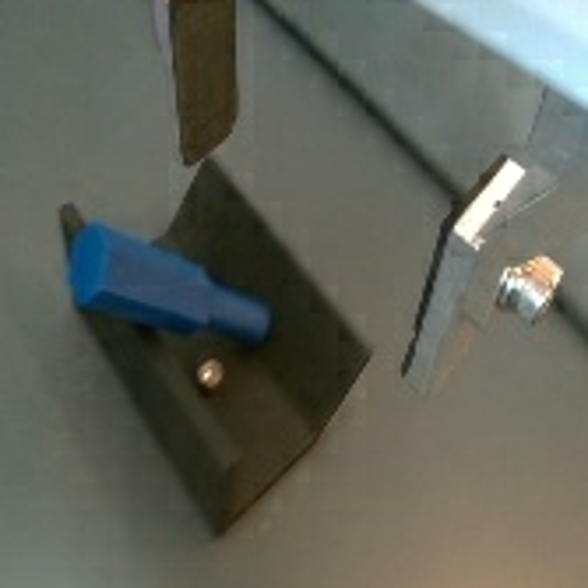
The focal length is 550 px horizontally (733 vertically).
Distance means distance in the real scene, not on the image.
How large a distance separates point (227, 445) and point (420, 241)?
194 millimetres

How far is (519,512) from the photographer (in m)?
0.264

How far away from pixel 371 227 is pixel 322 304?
0.101 m

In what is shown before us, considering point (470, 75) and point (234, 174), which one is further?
point (470, 75)

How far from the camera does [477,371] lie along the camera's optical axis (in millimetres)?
304

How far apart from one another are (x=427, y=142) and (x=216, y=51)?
11.02 inches

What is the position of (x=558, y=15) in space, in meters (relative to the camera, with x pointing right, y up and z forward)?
(0.031, 0.024, 0.067)

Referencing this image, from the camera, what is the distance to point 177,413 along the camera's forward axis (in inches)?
8.34

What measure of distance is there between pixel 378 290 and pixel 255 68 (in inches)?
6.67

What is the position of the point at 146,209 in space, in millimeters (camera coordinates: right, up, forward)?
(-86, 36, 319)

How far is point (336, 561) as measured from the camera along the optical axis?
234 millimetres

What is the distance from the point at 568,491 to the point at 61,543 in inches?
9.44

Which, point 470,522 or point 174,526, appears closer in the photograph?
point 174,526

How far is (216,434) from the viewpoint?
0.655ft

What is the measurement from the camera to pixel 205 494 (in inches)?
8.68

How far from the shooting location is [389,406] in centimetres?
28.1

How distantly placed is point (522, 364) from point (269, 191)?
16.7cm

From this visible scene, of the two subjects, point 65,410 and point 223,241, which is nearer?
point 65,410

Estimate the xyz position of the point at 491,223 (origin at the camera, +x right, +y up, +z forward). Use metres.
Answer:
(0.035, 0.009, 0.101)

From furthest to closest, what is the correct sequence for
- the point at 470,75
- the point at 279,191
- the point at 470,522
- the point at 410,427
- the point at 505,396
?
the point at 470,75 > the point at 279,191 > the point at 505,396 > the point at 410,427 > the point at 470,522

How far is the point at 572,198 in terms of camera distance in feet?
0.317

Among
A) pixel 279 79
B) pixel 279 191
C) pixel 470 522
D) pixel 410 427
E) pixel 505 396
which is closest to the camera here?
pixel 470 522

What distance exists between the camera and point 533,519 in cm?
26.3
